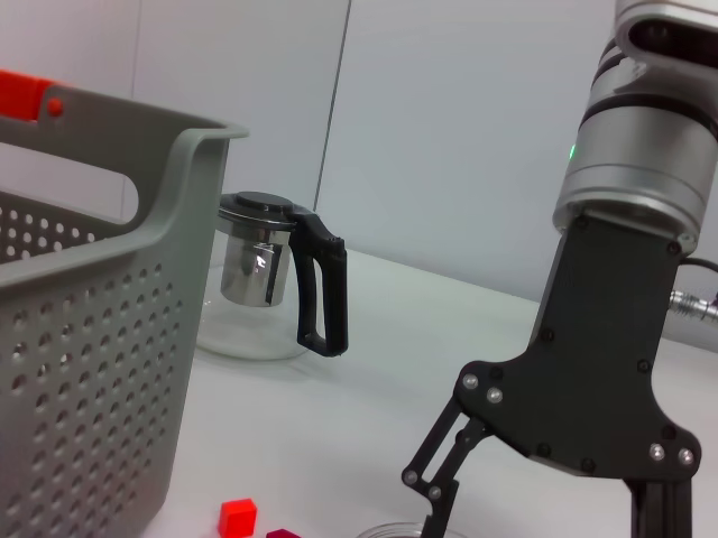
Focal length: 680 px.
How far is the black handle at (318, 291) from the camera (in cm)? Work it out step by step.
Actual size ≈ 10.7 cm
Endpoints: (317, 215), (320, 353)
Apparent size = √((320 - 317)² + (353 - 215)²) = 138 px
Depth = focal length × actual size / apparent size = 680 × 10.7 / 138 = 52.7 cm
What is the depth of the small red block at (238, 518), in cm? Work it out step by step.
Actual size ≈ 1.8 cm
Endpoints: (220, 518), (256, 518)
Apparent size = 256 - 220 = 36 px
Depth = focal length × actual size / apparent size = 680 × 1.8 / 36 = 34.0 cm
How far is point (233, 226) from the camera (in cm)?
51.6
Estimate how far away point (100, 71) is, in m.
0.566
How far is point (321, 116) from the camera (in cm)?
91.9
